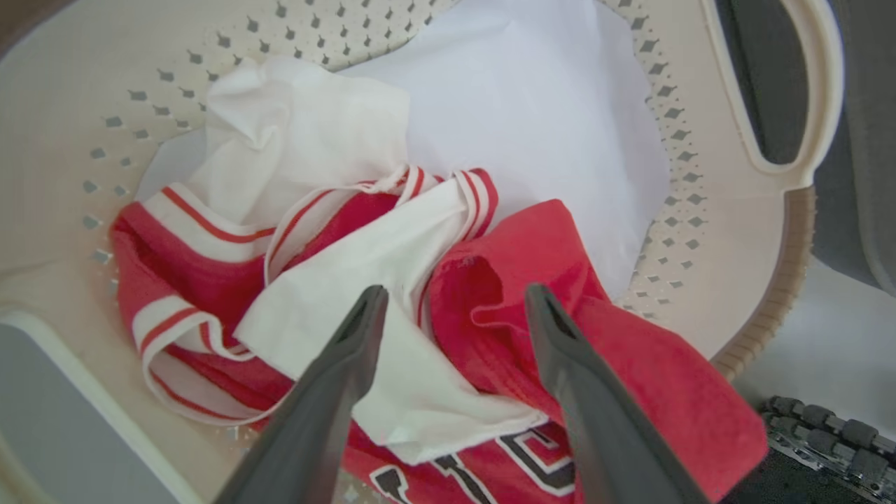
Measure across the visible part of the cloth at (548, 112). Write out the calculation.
Actual span ≈ 17.6 cm
Endpoints: (425, 27), (667, 195)
Span in pixels = sqrt((667 - 425)^2 + (195 - 27)^2) = 295 px
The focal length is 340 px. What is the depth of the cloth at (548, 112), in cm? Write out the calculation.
Distance from the camera = focal length * actual span / span in pixels = 340 * 17.6 / 295 = 20.3 cm
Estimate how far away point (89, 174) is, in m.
0.127
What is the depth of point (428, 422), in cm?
13.2
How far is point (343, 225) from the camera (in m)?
0.160
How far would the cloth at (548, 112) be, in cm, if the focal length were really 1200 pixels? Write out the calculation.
Distance from the camera = focal length * actual span / span in pixels = 1200 * 17.6 / 295 = 71.6 cm
